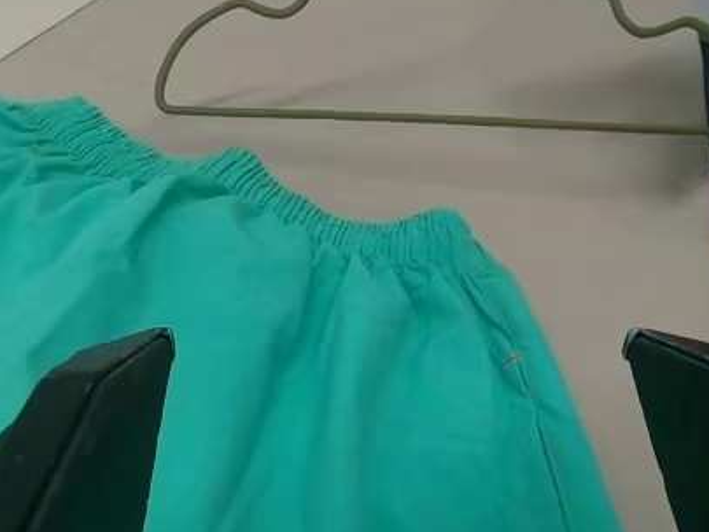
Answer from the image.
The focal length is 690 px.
How far off is point 275,289 from whoever took this picture? Its depth is about 24.2 cm.
How far away does point 529,338 sit from the point where this was shot? Its depth is about 24.1 cm.
Say the depth of point 126,300. It's 22.3 cm away.
